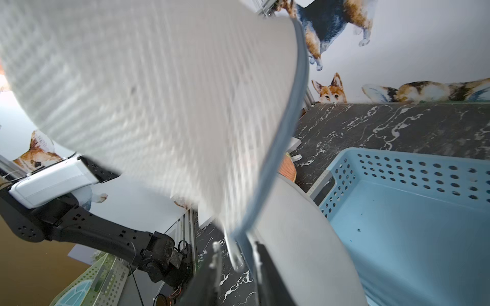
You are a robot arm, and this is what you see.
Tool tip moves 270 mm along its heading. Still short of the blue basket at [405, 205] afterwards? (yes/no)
No.

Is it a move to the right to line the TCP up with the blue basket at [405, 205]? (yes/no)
Yes.

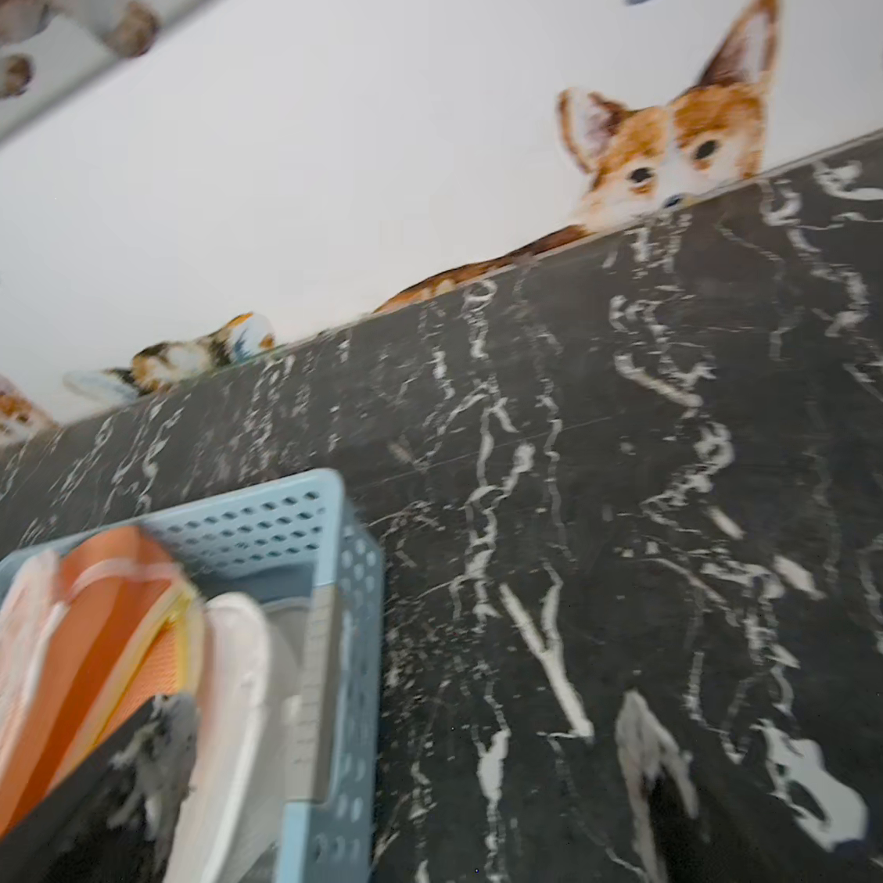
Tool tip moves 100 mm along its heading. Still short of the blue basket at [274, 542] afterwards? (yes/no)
Yes.

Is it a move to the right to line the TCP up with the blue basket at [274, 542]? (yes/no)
No.

